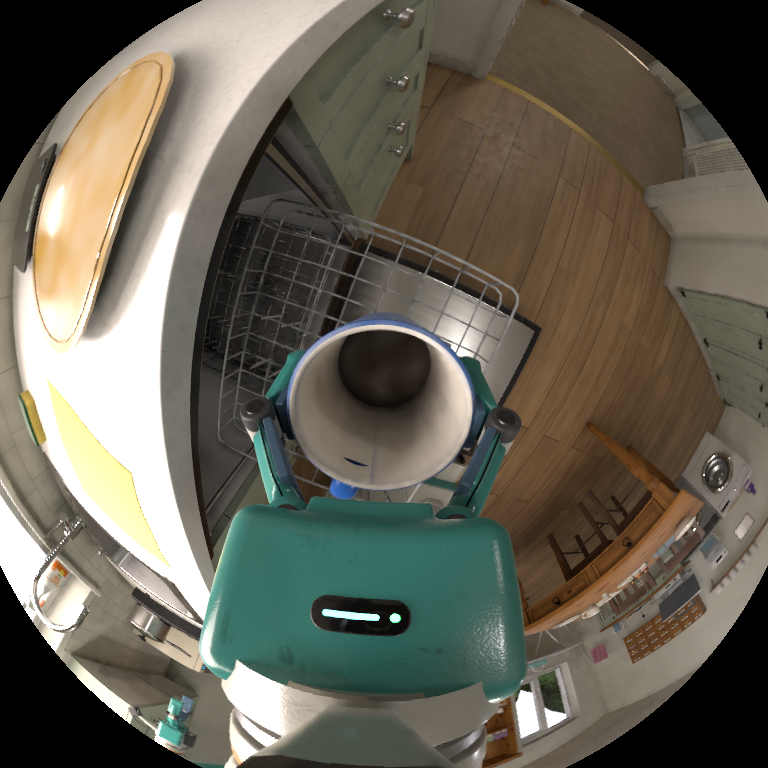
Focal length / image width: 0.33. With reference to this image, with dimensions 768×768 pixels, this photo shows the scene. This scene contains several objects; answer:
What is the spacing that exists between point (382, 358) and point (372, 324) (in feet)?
0.31

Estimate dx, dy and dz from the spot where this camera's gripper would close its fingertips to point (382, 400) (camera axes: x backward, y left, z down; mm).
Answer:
(-60, 0, 16)

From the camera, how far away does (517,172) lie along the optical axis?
71.9 centimetres

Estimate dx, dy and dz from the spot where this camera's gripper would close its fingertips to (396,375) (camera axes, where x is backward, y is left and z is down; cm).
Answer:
(-5.3, -1.0, -0.3)

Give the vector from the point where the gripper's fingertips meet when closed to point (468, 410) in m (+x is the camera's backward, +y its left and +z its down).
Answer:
(0.035, -0.035, 0.014)

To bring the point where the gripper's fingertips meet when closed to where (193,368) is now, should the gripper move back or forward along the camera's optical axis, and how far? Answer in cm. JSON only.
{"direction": "forward", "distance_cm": 3.5}

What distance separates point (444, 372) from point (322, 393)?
7.0 cm

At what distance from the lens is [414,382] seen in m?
0.19

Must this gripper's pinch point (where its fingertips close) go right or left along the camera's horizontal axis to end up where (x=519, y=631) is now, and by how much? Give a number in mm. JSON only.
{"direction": "right", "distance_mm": 28}

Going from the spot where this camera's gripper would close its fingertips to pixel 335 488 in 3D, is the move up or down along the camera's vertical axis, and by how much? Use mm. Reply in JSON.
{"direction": "down", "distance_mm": 60}

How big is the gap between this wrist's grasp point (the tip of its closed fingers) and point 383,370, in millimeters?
52

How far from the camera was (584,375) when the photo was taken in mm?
1021

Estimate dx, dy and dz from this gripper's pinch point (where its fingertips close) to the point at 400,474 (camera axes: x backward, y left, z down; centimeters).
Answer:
(1.6, -0.9, 4.8)

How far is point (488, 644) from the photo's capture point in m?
0.03

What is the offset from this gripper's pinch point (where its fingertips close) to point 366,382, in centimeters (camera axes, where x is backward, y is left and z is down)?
(-5.5, 1.2, 0.2)

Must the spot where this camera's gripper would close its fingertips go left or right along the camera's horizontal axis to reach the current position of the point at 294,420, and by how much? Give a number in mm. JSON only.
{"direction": "left", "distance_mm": 38}

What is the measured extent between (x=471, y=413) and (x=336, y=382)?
4.07 inches

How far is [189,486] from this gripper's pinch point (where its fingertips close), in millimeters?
186

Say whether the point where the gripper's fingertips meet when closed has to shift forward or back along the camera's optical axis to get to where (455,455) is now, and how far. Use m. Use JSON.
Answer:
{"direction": "back", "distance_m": 0.029}

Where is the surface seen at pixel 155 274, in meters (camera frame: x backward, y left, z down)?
(-0.083, 0.114, -0.055)
